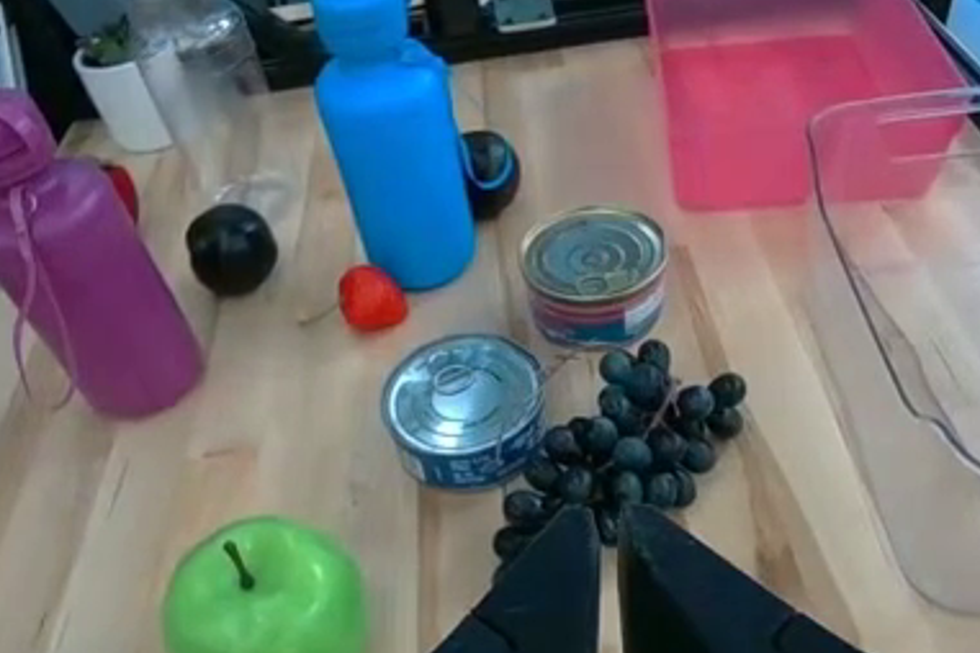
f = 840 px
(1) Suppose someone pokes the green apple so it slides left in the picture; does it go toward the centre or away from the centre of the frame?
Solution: away from the centre
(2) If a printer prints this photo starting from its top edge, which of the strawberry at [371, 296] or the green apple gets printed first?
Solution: the strawberry
